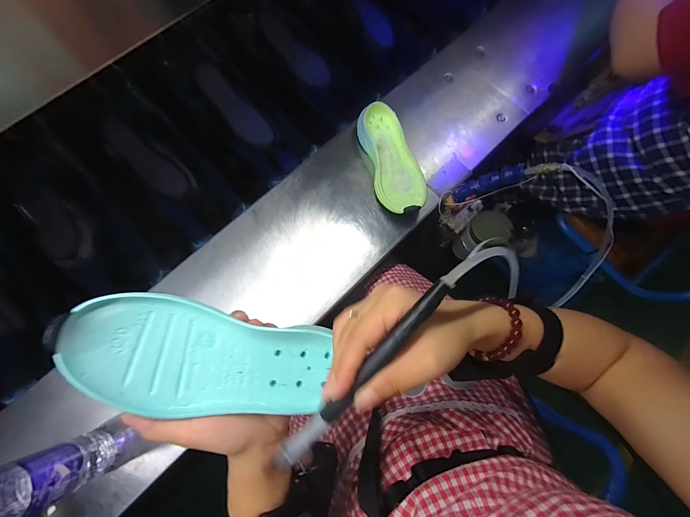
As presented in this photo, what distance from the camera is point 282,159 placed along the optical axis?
2.249 feet

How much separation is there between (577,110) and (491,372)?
0.88m

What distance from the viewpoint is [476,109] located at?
2.065 ft

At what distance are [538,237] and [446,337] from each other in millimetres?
1091

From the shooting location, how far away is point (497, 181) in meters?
0.46

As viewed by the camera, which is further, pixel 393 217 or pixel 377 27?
pixel 377 27

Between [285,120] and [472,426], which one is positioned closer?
[472,426]

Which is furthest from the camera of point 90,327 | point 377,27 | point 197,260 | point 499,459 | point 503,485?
point 377,27

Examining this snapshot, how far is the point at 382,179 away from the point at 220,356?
0.41 m

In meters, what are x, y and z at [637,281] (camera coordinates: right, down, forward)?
(0.761, 0.059, 0.775)

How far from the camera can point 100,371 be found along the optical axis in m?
0.21

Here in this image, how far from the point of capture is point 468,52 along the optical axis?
2.139 ft

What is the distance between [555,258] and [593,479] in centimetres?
72.6

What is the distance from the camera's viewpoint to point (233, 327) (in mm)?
253

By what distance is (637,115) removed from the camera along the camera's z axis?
62.5 centimetres

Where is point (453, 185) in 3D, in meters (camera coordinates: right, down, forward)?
(0.205, -0.138, 0.565)

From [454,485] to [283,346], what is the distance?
203mm

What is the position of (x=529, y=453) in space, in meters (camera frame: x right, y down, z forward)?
(0.207, 0.219, 0.335)

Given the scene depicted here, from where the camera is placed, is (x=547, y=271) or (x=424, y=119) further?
(x=547, y=271)

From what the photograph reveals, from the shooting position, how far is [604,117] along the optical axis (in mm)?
687

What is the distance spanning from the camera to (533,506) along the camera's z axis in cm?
21.2

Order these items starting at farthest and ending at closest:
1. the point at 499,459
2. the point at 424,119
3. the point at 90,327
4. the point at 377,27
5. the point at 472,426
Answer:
the point at 377,27 → the point at 424,119 → the point at 472,426 → the point at 499,459 → the point at 90,327

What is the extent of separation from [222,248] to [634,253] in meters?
0.98
